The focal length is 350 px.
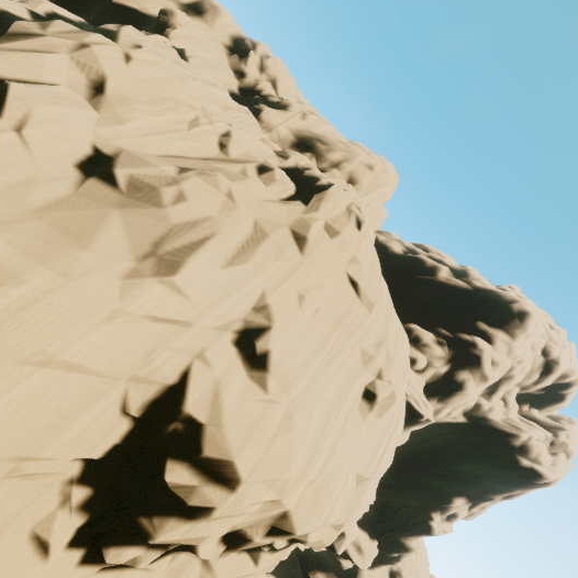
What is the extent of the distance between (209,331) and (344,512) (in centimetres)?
797

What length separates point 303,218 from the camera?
12.2m

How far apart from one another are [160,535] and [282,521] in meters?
3.36

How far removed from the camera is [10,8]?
11.3 metres

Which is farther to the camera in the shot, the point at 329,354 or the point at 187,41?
the point at 187,41

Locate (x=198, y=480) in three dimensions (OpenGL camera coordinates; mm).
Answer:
(-2186, -4644, -8987)

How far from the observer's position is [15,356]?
21.5 ft

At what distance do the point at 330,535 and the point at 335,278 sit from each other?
8501mm

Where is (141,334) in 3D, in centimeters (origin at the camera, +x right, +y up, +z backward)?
(-329, -99, -813)

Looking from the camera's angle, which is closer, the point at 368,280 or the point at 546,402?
the point at 368,280

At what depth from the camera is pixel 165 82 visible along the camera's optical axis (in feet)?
40.8

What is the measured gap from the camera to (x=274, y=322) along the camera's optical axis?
9.98 meters

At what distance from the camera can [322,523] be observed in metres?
11.0

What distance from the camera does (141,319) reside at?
309 inches

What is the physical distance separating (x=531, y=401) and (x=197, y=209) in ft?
131

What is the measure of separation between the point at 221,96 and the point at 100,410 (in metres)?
16.0

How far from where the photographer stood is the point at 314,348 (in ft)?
36.6

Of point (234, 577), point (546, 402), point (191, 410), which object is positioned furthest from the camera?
point (546, 402)

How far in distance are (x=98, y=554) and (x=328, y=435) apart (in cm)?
651

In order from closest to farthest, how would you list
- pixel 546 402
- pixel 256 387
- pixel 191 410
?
pixel 191 410 → pixel 256 387 → pixel 546 402

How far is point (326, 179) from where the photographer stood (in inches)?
608

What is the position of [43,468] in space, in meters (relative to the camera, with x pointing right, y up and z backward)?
(-5.05, -3.68, -7.76)
